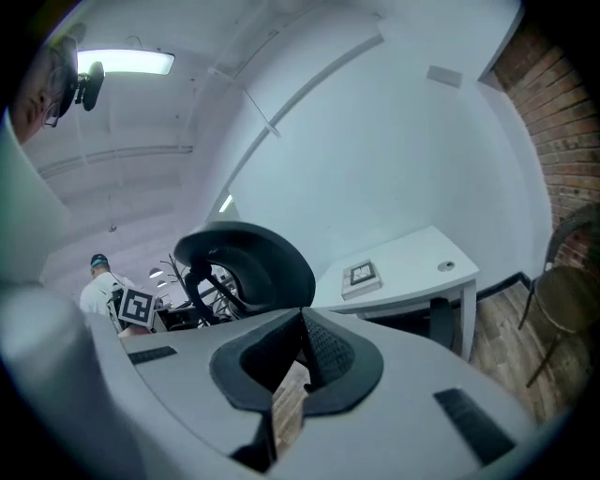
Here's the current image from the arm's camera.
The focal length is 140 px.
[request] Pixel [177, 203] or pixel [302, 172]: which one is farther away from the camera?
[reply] pixel [177, 203]
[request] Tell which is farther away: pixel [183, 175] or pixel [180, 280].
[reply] pixel [183, 175]
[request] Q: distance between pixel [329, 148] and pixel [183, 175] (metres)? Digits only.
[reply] 3.3
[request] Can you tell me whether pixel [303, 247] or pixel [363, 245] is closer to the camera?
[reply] pixel [363, 245]
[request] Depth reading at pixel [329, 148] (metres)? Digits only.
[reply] 1.0
